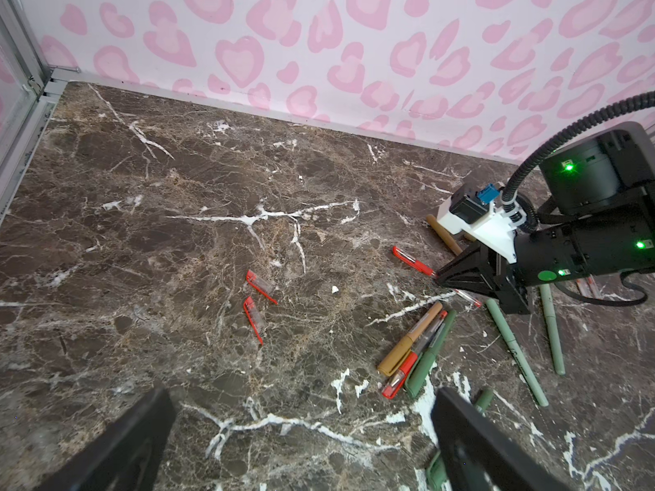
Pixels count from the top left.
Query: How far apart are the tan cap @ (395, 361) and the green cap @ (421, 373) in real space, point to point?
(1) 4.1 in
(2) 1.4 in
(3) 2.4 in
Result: 2
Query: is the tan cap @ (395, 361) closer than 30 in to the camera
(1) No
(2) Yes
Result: 2
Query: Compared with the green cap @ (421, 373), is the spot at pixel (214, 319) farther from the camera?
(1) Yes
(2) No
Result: 2
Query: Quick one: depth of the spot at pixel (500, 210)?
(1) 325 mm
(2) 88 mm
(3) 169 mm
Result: 1
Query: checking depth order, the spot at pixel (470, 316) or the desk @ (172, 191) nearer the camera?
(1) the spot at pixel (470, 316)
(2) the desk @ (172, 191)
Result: 2
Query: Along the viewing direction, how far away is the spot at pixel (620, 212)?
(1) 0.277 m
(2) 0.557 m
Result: 1
